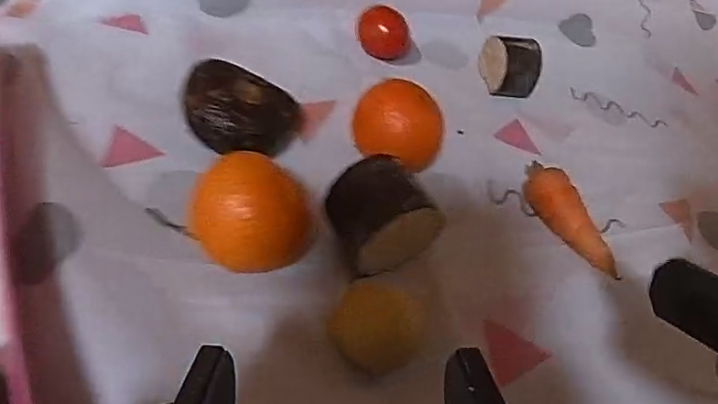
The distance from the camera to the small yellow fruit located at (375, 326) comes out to 16.5 cm.
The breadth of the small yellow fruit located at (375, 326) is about 2.8 cm.
